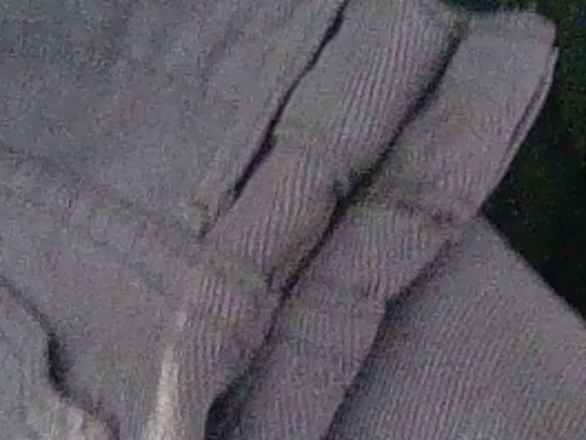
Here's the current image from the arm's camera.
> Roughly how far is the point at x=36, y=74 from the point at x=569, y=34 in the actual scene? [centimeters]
Best guess: 10.9 cm.
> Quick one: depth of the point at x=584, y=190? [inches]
6.5 in.
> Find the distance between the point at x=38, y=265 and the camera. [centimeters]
Maybe 17.7 cm.
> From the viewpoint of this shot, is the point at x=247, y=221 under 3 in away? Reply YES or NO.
NO.
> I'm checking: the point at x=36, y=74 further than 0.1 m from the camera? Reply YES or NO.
YES.
